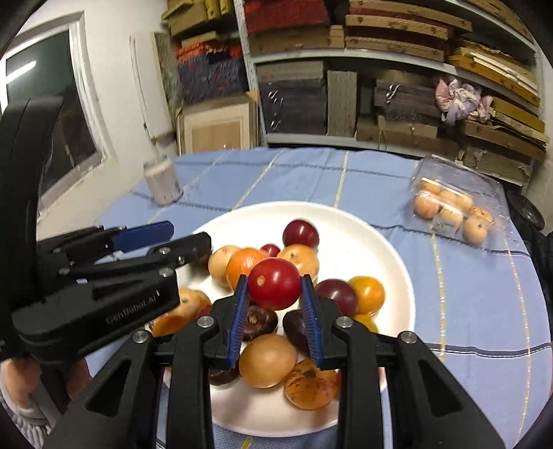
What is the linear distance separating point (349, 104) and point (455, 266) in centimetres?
110.2

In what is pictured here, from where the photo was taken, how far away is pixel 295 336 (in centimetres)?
14.0

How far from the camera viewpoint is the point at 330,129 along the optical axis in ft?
3.788

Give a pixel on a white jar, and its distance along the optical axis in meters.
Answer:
(161, 184), 0.367 meters

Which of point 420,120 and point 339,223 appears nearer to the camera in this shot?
point 339,223

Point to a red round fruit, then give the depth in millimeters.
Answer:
[274,283], 108 millimeters

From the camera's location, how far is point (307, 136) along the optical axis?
1209 millimetres

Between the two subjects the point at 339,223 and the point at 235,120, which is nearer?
the point at 339,223

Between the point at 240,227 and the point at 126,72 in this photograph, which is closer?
the point at 240,227

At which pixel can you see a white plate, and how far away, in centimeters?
(368, 228), 22.9 centimeters

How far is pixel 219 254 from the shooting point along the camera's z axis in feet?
0.700

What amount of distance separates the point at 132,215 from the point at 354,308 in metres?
0.443

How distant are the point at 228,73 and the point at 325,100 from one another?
0.657 meters

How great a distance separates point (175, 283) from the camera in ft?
0.290

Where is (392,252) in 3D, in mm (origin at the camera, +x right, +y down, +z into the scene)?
(120, 28, 199)

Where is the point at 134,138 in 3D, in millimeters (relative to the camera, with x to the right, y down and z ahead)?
(-936, -574, 1114)

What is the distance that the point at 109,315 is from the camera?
0.059 m

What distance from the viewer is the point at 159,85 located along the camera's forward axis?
1.125 m

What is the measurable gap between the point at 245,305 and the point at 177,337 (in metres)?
0.041

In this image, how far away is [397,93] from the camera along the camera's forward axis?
2.772 ft
